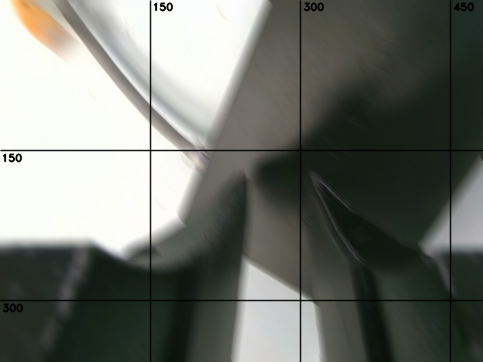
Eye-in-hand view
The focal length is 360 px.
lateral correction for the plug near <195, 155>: left
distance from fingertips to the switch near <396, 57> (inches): 2.6
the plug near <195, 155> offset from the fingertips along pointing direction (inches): 0.9
